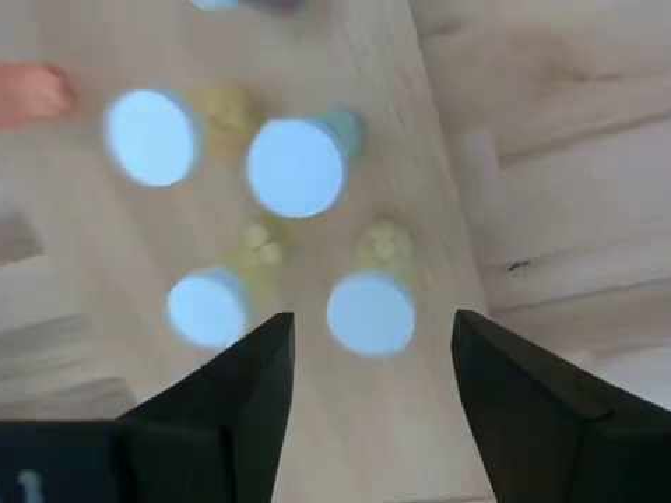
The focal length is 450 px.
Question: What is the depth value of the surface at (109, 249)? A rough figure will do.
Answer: 8 in.

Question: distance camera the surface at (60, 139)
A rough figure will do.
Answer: Approximately 8 in.

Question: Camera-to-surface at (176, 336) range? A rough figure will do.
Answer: It's 9 in away.

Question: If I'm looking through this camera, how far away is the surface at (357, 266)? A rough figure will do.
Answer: The depth is 8 in.

